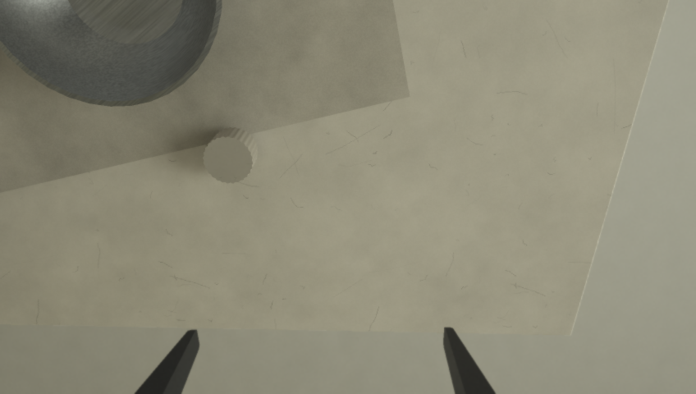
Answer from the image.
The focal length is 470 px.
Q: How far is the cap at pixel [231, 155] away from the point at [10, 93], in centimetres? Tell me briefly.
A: ~14.8 centimetres
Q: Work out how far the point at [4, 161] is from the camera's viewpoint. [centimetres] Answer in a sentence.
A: It's 31.6 centimetres away.
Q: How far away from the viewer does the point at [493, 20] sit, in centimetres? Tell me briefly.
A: About 29.0 centimetres.
